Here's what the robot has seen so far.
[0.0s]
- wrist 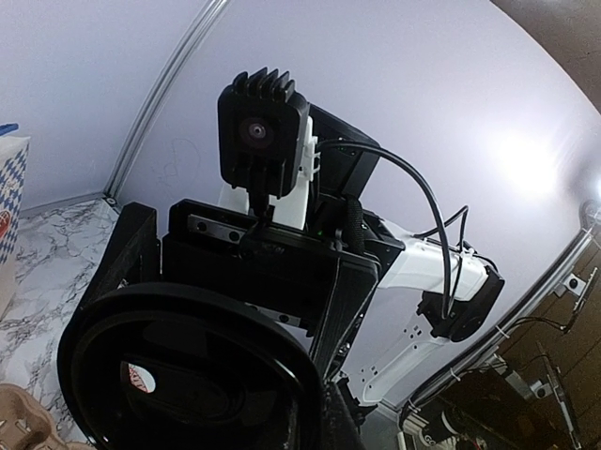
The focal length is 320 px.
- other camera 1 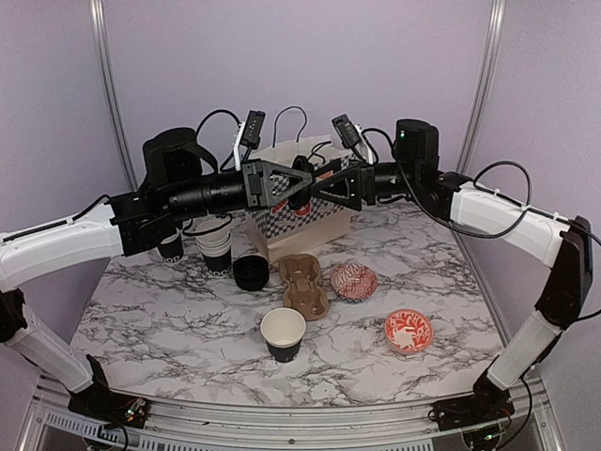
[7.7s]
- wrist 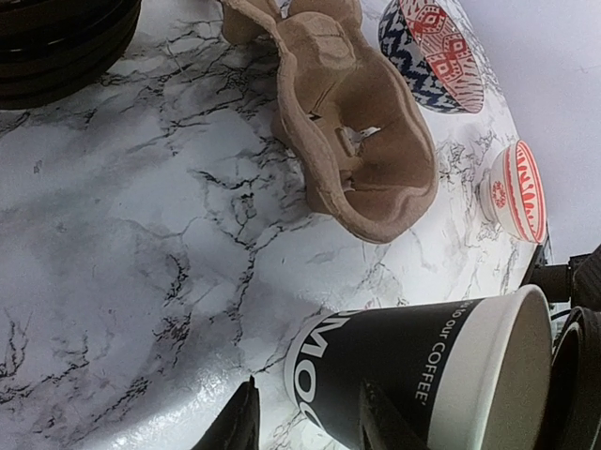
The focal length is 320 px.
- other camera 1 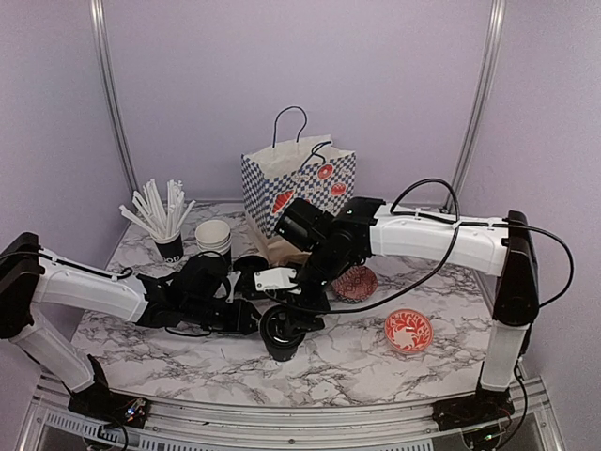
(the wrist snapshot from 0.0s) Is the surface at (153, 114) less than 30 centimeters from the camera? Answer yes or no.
No

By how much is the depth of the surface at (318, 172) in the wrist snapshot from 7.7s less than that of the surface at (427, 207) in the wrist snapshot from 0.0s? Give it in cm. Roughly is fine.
51 centimeters

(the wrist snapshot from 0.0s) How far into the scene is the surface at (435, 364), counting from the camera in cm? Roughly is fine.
73 centimeters

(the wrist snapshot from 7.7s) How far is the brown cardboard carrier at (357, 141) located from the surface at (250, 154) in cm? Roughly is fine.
8 centimeters

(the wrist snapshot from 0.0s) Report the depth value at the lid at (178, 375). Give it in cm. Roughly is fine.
9 centimeters

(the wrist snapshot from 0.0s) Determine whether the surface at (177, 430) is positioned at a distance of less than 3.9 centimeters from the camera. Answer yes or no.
No

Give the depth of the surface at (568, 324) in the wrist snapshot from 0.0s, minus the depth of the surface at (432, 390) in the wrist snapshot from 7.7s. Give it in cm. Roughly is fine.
36 centimeters

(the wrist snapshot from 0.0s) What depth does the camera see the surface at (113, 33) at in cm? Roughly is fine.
44 centimeters

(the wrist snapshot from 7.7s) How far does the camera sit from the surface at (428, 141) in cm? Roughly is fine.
18 centimeters

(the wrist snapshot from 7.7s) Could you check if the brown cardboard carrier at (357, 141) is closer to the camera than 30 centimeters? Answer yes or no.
Yes

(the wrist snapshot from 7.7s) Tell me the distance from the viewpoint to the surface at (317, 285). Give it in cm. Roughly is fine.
17 centimeters

